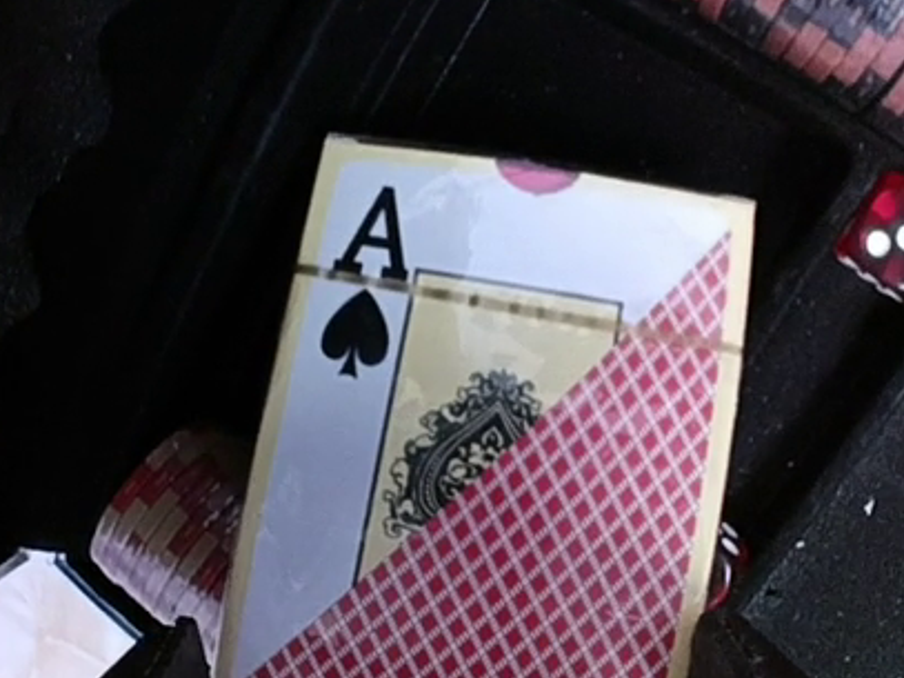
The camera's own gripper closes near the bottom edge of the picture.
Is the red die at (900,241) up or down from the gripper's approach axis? Up.
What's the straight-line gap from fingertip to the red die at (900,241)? 3.5in.
